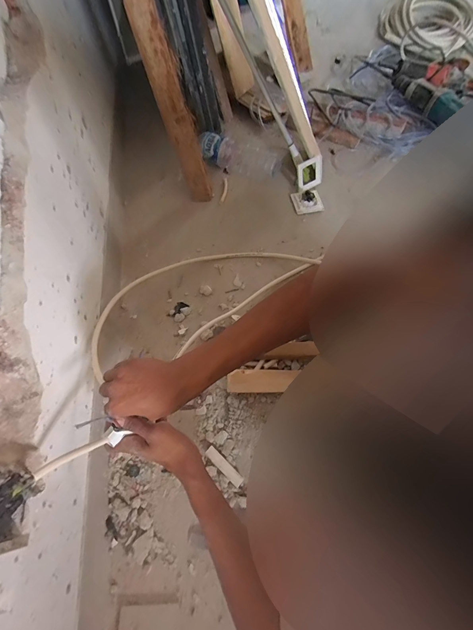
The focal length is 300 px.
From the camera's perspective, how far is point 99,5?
98.2 centimetres

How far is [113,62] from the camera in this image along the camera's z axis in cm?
107.3

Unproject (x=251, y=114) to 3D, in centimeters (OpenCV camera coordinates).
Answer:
(5.3, -69.5, 105.8)

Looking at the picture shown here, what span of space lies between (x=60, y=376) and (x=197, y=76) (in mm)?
923

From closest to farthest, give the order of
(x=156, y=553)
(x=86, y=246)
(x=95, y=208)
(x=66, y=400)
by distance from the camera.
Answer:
(x=66, y=400)
(x=156, y=553)
(x=86, y=246)
(x=95, y=208)

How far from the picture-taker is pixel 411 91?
3.319 ft

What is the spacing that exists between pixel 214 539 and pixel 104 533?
0.287m

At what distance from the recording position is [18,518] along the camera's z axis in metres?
0.352

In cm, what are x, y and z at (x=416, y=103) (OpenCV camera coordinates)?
(59.1, -69.4, 100.0)

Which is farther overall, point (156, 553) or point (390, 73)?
point (390, 73)

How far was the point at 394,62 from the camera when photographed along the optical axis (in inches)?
40.59

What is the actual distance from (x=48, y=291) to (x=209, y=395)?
36.0cm

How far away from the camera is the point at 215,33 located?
0.920m

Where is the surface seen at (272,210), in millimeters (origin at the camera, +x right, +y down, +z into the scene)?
(104, -306, 891)

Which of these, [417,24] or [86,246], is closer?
[86,246]

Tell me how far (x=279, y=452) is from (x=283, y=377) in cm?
14.5

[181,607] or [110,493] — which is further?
[110,493]

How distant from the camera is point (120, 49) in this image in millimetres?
1148

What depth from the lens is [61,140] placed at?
583 mm

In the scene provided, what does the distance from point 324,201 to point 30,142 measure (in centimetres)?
71.6

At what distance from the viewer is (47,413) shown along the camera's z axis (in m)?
0.425

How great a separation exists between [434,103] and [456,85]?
0.676 feet

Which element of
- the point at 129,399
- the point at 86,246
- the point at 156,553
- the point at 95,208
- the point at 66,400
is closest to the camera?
the point at 129,399
